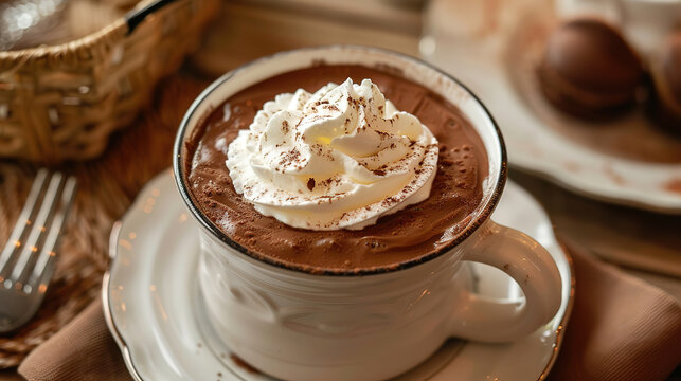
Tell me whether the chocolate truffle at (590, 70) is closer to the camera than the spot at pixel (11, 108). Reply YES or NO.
NO
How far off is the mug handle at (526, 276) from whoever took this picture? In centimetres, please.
27.1 cm
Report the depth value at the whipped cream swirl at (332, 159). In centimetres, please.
26.9 cm
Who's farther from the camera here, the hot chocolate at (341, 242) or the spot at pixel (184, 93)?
The spot at pixel (184, 93)
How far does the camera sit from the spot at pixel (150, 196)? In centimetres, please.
34.0 cm
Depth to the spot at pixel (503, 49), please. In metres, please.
0.430 m
